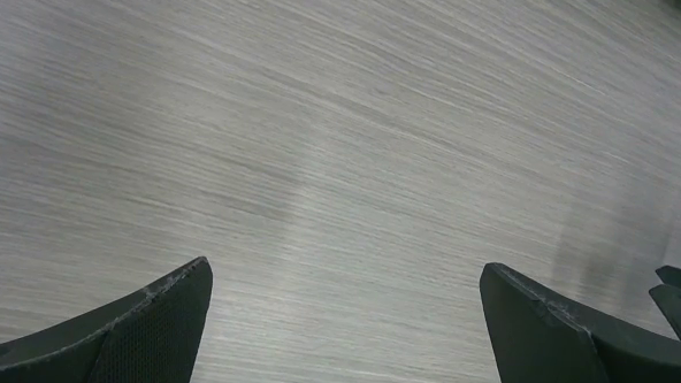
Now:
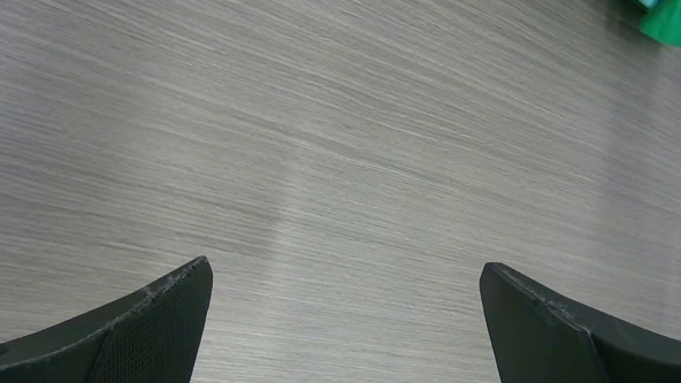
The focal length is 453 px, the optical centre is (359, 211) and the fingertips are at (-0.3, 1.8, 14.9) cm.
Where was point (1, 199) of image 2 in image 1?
[30, 148]
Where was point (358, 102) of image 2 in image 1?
[392, 67]
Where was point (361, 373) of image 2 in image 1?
[379, 342]
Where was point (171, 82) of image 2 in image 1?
[203, 35]
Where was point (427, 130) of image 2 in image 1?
[462, 100]
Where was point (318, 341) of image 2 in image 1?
[337, 308]
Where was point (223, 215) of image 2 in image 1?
[249, 176]
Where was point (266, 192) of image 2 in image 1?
[293, 155]
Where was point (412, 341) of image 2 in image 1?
[431, 314]
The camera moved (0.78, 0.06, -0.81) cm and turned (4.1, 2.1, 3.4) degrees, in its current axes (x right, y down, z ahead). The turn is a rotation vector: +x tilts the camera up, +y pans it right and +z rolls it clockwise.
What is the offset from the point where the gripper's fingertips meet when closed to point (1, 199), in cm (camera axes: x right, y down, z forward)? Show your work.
In image 1: (30, 148)
Lens distortion: small
With the camera's turn undone = (30, 148) rotated by (-4.1, -2.1, -3.4) degrees = (4, 200)
Shift in x = 4 - 1 = 3 px, too small to triangulate
Depth by eye ≈ 27.3 cm
Right of the camera ≈ -21.9 cm
Down from the camera ≈ -0.7 cm
Offset = (right, down, depth) - fingertips = (-21.9, -0.7, 27.3) - (-0.3, 1.8, 14.9) = (-21.6, -2.5, 12.4) cm
If I closed now, would that point be between the fingertips? no
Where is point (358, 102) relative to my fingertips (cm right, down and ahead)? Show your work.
In image 1: (392, 67)
Lens distortion: small
With the camera's turn undone = (392, 67) rotated by (-4.1, -2.1, -3.4) degrees = (367, 101)
Shift in x = 367 - 358 = 9 px, too small to triangulate
Depth by eye ≈ 36.5 cm
Right of the camera = (x - centre x) * depth / focal length = (358 - 359) * 36.5 / 453 = -0.1 cm
Down from the camera = (y - centre y) * depth / focal length = (102 - 211) * 36.5 / 453 = -8.8 cm
Offset = (right, down, depth) - fingertips = (-0.1, -8.8, 36.5) - (-0.3, 1.8, 14.9) = (0.2, -10.6, 21.6) cm
If I closed now, would that point be between the fingertips? no
